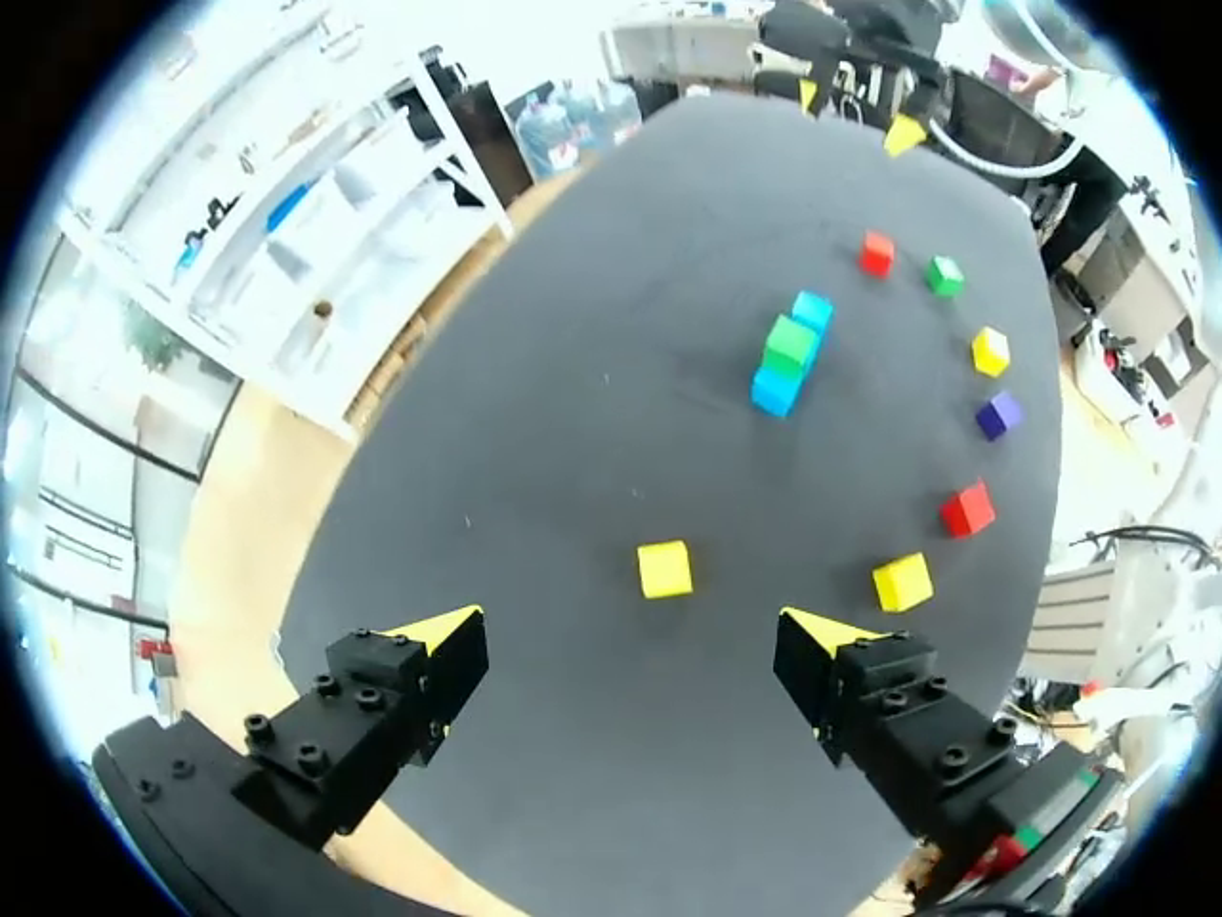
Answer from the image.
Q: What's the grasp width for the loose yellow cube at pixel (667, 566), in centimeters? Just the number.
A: 3.3
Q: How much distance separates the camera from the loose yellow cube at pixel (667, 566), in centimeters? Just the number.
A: 25.3
